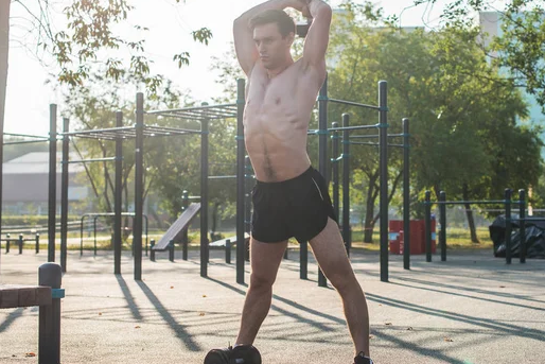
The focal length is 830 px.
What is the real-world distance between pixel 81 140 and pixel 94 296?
24024 millimetres

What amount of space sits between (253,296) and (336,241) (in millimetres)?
608

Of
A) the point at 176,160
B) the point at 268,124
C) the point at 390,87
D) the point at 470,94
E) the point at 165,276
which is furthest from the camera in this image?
the point at 176,160

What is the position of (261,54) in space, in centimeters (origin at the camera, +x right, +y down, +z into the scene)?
(-6, -69, 450)

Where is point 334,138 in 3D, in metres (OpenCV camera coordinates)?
(1.04, -0.73, 14.03)

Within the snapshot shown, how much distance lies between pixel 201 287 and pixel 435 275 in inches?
165

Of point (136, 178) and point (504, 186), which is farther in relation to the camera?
point (504, 186)

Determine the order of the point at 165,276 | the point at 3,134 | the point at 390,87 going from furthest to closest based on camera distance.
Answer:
1. the point at 390,87
2. the point at 165,276
3. the point at 3,134

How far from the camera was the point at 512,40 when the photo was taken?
19035 mm

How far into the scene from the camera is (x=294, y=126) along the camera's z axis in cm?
443

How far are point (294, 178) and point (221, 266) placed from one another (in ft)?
38.8

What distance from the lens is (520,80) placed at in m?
19.2

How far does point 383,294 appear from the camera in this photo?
391 inches

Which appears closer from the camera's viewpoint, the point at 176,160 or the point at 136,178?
the point at 136,178

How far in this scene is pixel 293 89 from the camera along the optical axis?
4.45 metres

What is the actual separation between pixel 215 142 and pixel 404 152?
2032 cm

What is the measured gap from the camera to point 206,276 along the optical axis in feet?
42.5

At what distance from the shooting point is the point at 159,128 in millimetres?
13488

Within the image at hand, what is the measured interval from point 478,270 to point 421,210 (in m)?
17.8

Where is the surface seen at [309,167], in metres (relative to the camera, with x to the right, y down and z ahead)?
(0.20, -0.08, 4.48)

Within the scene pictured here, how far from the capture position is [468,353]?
17.9 feet

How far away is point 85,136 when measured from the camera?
48.8ft

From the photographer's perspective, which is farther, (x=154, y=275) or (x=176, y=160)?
(x=176, y=160)
